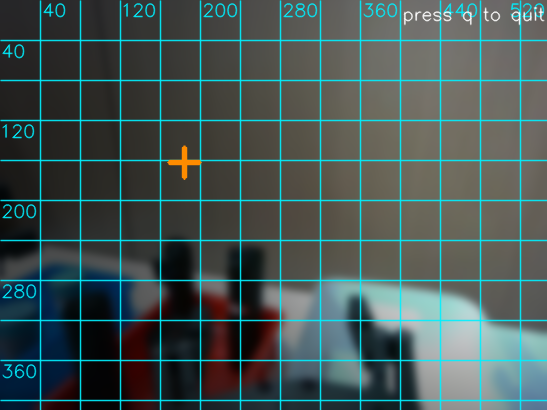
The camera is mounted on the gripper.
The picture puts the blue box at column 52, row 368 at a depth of 16.0 in.
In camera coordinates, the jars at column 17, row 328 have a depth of 16.3 in.
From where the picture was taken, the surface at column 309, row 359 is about 16.0 in away.
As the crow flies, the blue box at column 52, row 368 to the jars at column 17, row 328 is 2.6 in.
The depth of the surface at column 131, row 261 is 29.3 in.
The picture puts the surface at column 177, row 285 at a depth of 17.7 in.
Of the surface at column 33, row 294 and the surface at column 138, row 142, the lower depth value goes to the surface at column 33, row 294.
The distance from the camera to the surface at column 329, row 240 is 23.4 in.
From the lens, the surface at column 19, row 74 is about 27.1 in away.
